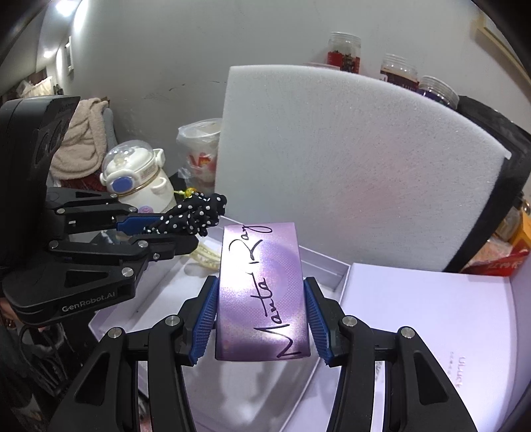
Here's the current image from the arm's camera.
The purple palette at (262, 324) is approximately 4.7 centimeters in width.
